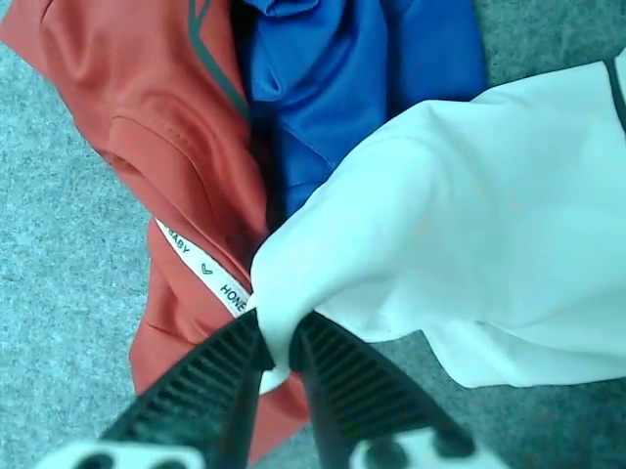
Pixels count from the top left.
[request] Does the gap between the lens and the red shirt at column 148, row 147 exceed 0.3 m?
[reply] No.
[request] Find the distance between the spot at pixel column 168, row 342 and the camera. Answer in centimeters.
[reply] 19.5 cm.
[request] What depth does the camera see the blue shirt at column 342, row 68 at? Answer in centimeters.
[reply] 17.1 cm.
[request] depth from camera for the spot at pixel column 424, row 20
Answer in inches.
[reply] 7.5 in.
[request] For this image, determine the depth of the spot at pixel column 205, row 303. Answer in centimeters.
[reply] 17.1 cm.
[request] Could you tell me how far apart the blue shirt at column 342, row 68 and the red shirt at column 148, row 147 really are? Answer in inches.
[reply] 3.1 in.
